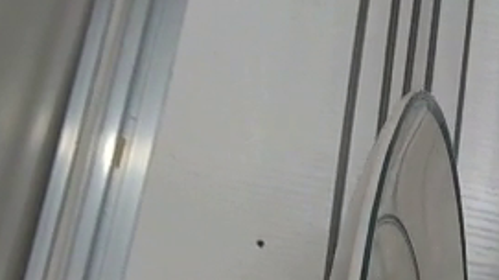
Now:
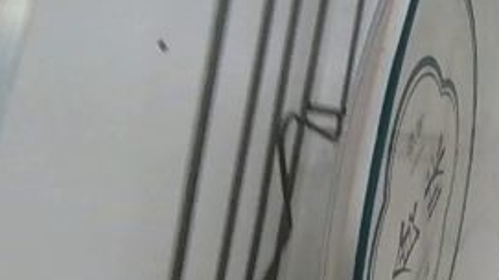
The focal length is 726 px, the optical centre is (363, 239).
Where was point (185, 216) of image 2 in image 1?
out of view
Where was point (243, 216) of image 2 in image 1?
out of view
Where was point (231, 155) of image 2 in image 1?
out of view
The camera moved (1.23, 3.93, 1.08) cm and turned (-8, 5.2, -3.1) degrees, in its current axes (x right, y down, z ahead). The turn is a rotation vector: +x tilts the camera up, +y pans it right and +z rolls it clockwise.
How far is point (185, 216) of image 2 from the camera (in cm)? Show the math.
Same point in image 1: out of view, so can't triangulate
Depth by eye ~ 33.5 cm
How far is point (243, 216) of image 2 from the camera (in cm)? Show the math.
Same point in image 1: out of view, so can't triangulate
Depth by eye ~ 33.5 cm
